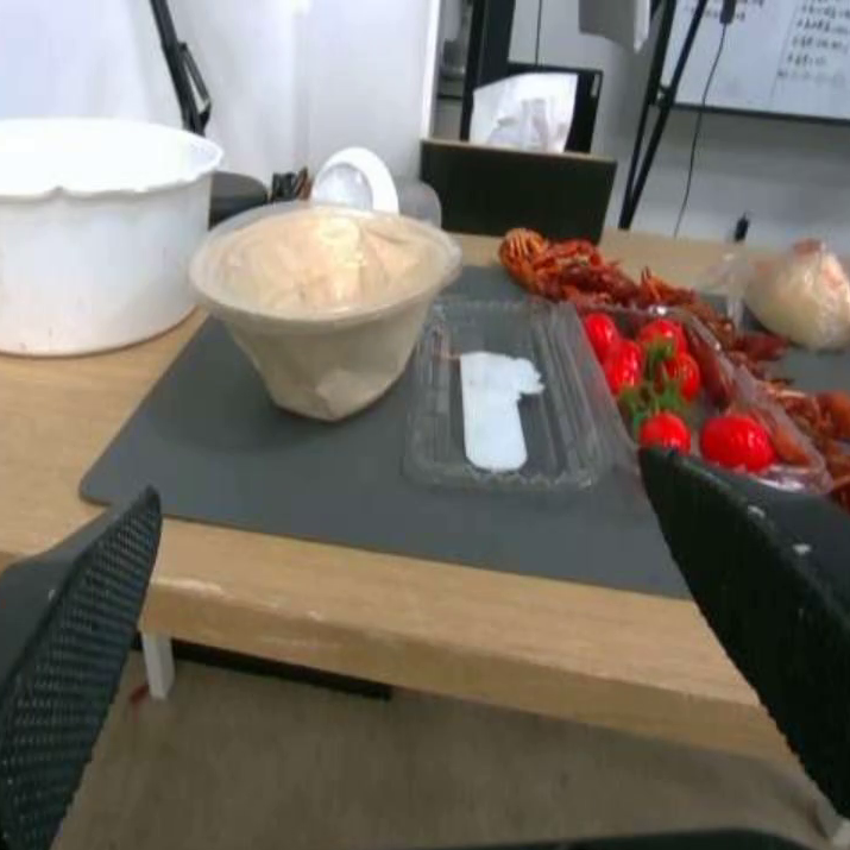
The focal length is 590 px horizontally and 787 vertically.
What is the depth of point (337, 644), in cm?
24.2
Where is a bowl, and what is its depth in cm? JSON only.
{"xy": [322, 289], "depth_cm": 41.5}
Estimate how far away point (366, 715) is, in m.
1.182
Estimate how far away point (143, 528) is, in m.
0.114
